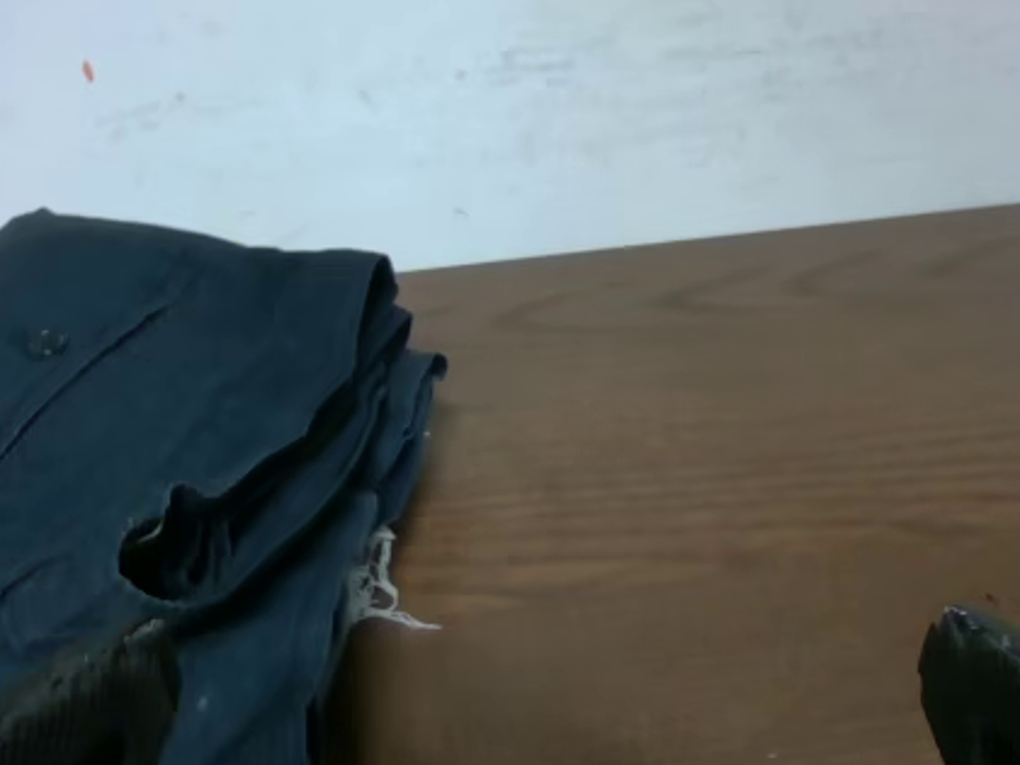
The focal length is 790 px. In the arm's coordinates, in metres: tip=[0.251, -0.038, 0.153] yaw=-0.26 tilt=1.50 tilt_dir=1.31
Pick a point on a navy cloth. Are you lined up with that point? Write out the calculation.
Navy cloth: pixel (95, 445)
Spot straight below the gripper: below the picture
Gap right in the picture ~ -0.165 m
Gap up in the picture ~ 0.163 m
Picture right, in the arm's axes = (cos(yaw), sin(yaw)) = (cos(-0.26), sin(-0.26)) = (0.966, -0.257)
Picture up, in the arm's axes = (-sin(yaw), cos(yaw)) = (0.257, 0.966)
Move = gap right * picture right + gap up * picture up = -0.165 * (0.966, -0.257) + 0.163 * (0.257, 0.966) = (-0.117, 0.200) m
Target = tip + move = (0.251, -0.038) + (-0.117, 0.200) = (0.134, 0.162) m
Distance to move = sqrt((-0.117)**2 + 0.200**2) = 0.232 m
Lined up (within 0.02 m)? 0.232 >= 0.02, so no
